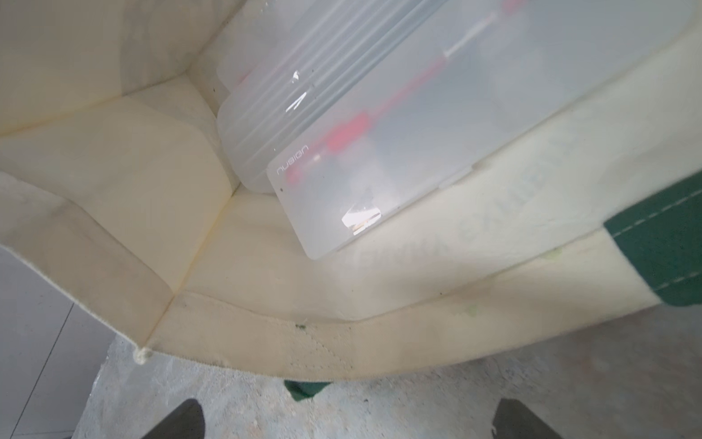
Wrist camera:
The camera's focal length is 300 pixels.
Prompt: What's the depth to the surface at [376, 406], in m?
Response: ~0.17 m

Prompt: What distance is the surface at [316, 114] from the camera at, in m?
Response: ~0.20 m

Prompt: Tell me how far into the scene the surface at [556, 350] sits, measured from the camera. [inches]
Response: ~5 in

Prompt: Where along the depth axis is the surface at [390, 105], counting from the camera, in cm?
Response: ~16 cm

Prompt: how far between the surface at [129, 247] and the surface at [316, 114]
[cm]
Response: ~13 cm

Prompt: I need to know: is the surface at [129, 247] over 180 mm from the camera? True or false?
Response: false

